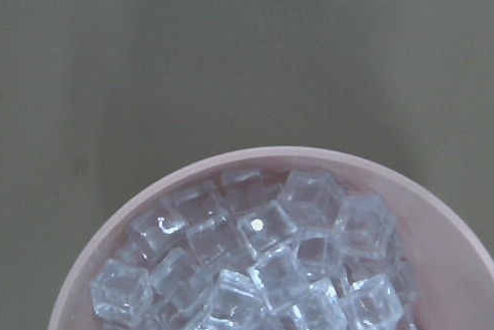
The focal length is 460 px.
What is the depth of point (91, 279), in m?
0.222
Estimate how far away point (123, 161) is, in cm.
28.6
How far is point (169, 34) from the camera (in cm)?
27.9
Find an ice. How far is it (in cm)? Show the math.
Pixel: (121, 290)
Opposite edges: (90, 283), (150, 303)
Size in the image = sqrt((150 - 90)**2 + (303 - 283)**2) = 63 px
True size ~ 3.1 cm
Depth = focal length * true size / size in the image = 460 * 3.1 / 63 = 22.6 cm
